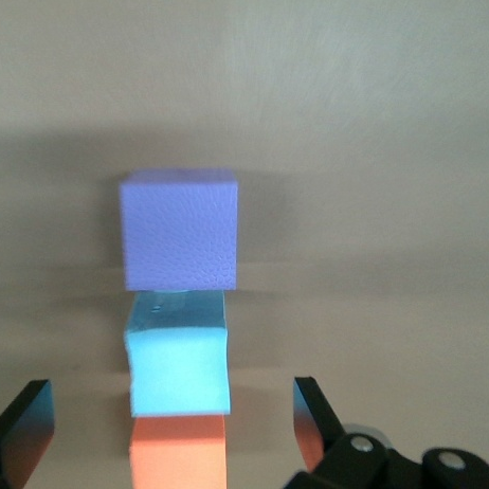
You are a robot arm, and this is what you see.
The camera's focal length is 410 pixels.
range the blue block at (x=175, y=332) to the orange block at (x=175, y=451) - 0.107 metres
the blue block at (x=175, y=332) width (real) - 0.051 metres
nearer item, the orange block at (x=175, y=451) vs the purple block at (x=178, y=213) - the purple block
